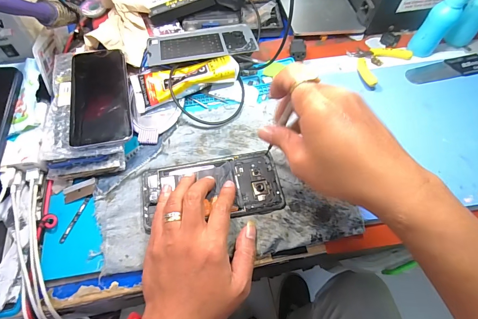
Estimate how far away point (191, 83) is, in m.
0.388
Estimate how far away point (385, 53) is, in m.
0.417
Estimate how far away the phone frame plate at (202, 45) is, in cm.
43.5
